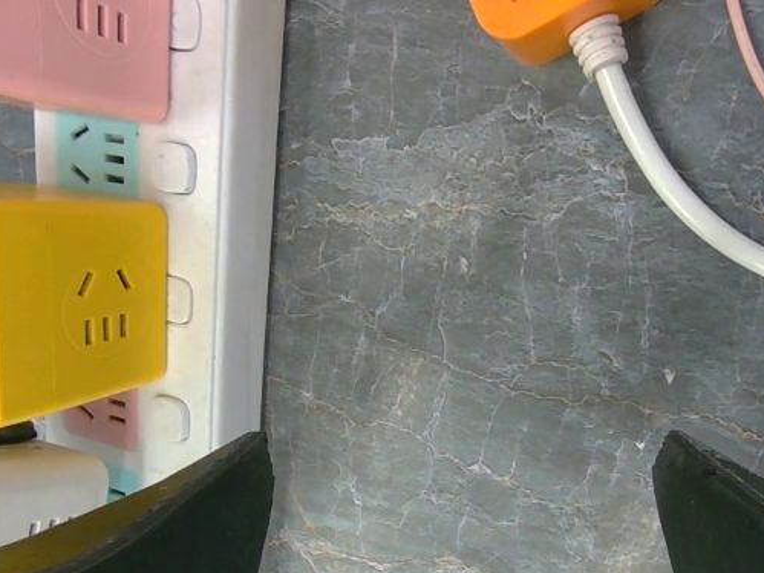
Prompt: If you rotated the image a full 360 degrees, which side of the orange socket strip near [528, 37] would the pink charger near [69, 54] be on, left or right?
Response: left

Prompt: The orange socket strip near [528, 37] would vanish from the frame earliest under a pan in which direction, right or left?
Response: left

